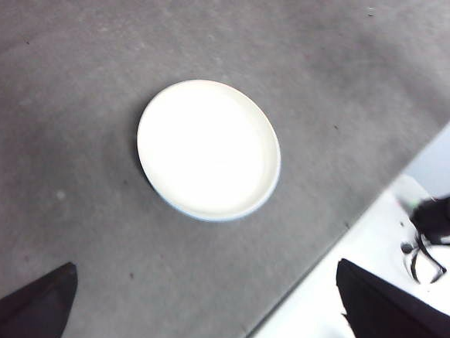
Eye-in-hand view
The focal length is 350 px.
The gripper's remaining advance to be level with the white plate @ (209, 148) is 387 millimeters.
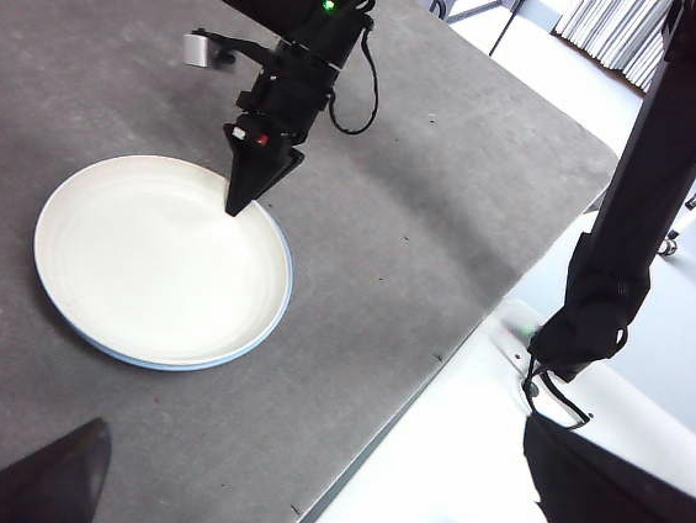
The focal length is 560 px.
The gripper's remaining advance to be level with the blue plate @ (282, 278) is 414 millimeters.
